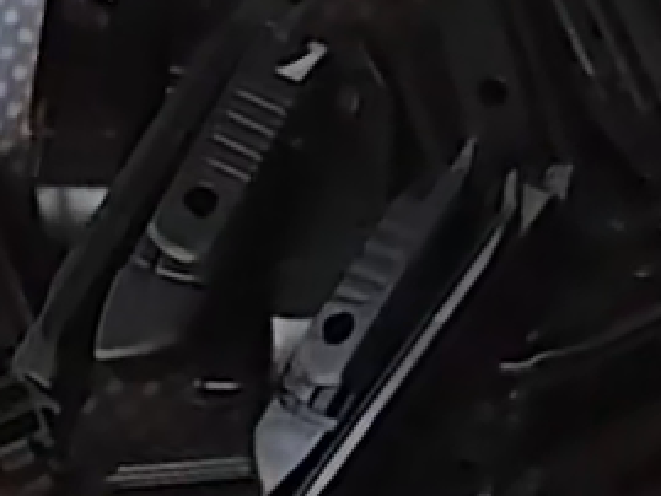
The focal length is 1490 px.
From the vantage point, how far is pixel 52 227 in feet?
0.891

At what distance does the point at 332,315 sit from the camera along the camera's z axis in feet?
0.775

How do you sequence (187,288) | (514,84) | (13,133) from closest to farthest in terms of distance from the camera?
(187,288) → (514,84) → (13,133)

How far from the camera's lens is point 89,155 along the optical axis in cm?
26.7

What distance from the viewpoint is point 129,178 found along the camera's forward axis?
0.245 m

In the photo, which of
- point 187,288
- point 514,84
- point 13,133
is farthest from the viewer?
point 13,133

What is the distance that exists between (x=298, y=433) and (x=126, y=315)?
34 mm

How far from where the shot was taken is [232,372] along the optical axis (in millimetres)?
259

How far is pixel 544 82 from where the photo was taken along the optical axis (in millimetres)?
265

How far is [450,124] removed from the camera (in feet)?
0.856

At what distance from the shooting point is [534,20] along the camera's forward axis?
26.8 cm

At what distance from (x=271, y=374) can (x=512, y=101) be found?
0.210 feet

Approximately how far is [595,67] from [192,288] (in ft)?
0.270

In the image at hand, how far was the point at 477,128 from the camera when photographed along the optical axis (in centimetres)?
26.1

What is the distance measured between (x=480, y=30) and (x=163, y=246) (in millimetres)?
72

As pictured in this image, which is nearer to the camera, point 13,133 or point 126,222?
point 126,222

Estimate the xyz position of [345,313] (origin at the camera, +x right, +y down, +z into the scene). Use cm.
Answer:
(0.2, 1.0, 23.6)

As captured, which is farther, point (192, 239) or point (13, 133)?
point (13, 133)

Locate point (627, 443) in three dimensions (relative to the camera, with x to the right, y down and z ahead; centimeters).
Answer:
(4.9, 3.2, 24.2)

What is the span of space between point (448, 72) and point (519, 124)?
0.052 feet

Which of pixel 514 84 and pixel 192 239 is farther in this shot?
pixel 514 84

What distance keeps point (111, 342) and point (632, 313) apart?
0.085m

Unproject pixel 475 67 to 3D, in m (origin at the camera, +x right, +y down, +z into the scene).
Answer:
(0.026, -0.032, 0.265)
